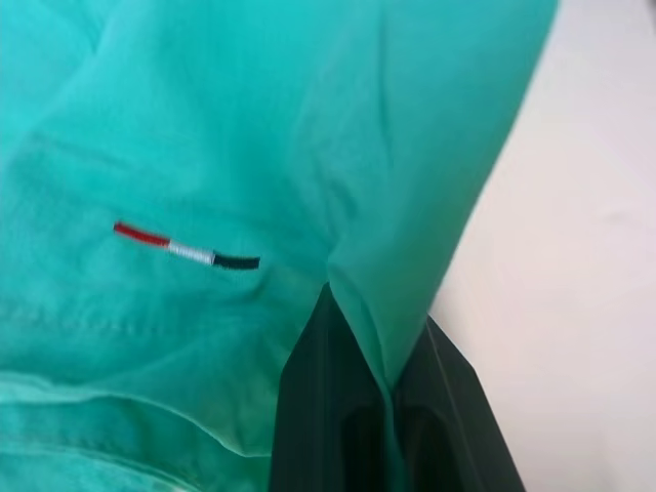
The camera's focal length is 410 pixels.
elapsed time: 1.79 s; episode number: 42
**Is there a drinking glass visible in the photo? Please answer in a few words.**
No, there is not.

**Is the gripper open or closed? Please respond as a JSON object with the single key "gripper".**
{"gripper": "closed"}

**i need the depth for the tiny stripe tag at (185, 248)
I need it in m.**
0.107m from the camera.

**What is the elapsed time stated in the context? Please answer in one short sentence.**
The elapsed time is 1.79 s.

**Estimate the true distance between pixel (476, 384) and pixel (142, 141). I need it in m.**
They're about 0.102m apart.

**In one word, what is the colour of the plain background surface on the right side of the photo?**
White

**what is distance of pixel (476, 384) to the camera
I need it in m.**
Around 0.064m.

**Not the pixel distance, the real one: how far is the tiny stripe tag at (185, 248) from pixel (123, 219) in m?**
I get 0.022m.

